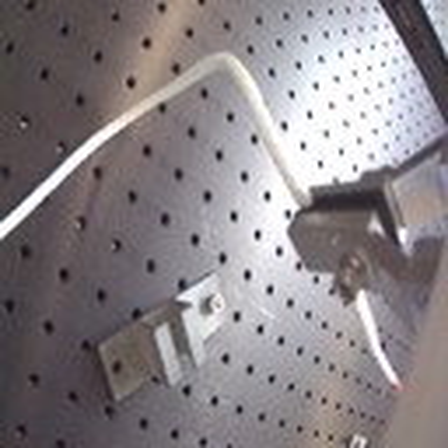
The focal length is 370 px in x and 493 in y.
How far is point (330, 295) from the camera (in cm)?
33.6
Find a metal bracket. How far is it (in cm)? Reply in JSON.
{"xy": [152, 344], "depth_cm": 21.0}
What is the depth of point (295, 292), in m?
0.308
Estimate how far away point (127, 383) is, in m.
0.217
